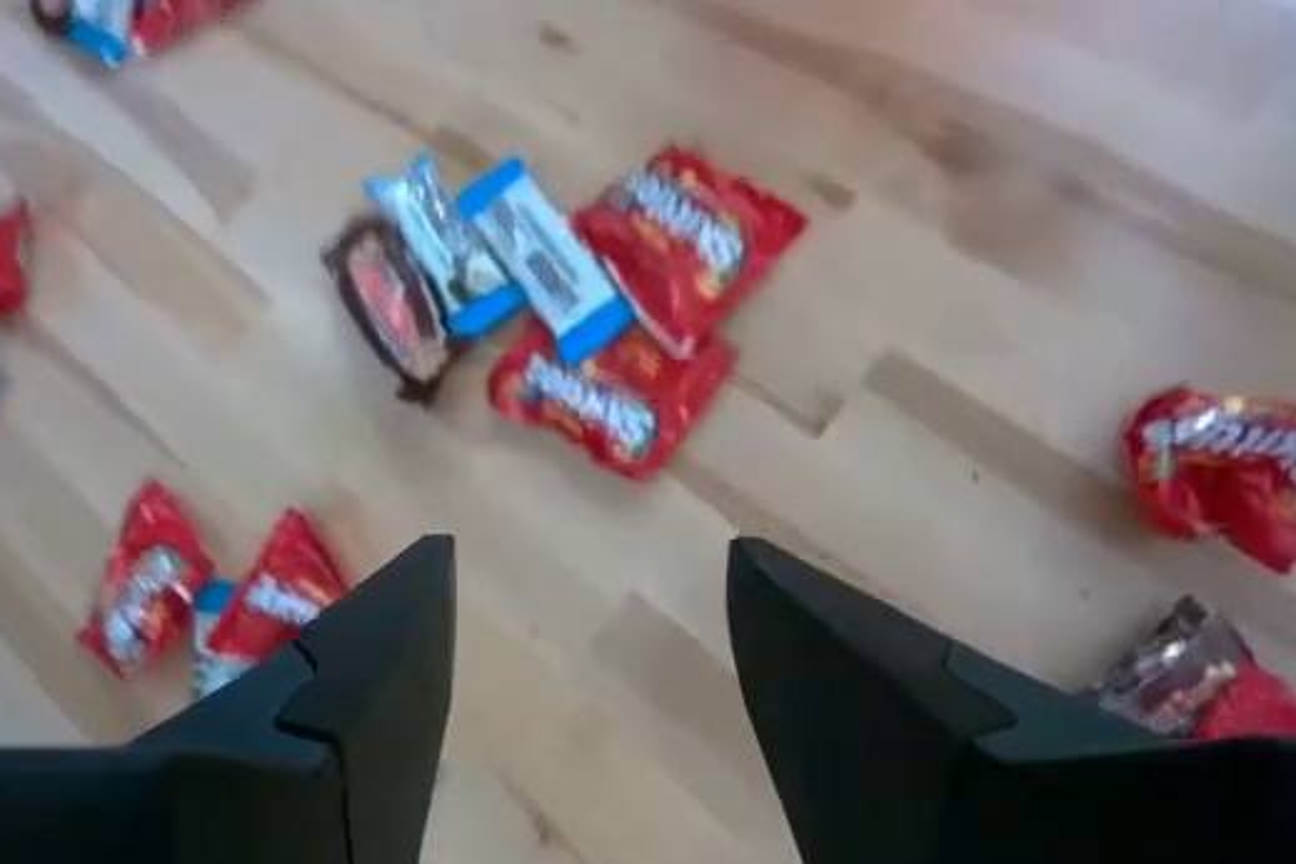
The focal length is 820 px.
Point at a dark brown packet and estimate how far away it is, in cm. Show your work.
Position in the image: (370, 245)
Opposite edges: (361, 329), (428, 290)
Size in the image = √((428 - 361)² + (329 - 290)²) = 78 px
True size ≈ 3.2 cm
Depth = focal length · true size / size in the image = 820 · 3.2 / 78 = 33.6 cm
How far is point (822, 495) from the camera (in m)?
0.300
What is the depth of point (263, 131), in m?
0.405
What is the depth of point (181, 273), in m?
0.403
